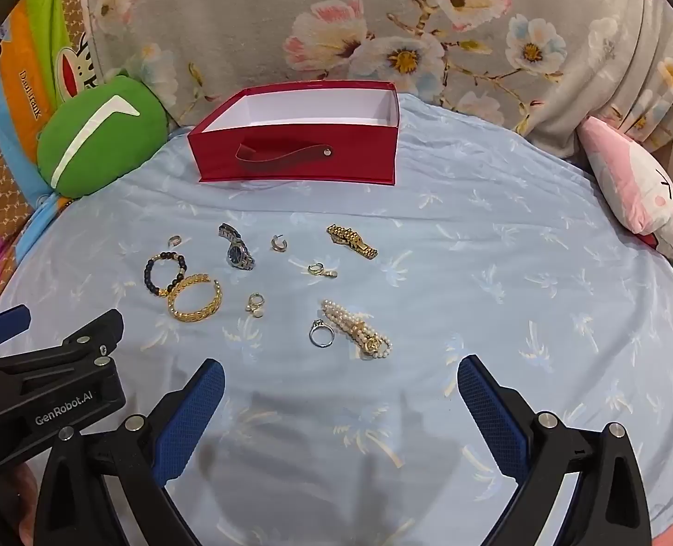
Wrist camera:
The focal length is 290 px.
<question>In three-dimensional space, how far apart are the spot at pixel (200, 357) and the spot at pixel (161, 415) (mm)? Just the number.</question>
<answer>164</answer>
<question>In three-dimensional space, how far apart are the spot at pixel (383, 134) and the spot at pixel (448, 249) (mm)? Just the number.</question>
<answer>176</answer>
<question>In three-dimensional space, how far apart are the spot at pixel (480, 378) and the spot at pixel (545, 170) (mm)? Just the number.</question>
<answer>633</answer>
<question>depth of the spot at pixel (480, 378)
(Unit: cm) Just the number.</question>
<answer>9.0</answer>
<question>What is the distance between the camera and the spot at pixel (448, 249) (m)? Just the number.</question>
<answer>0.309</answer>
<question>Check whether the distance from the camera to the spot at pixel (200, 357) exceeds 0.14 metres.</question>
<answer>Yes.</answer>
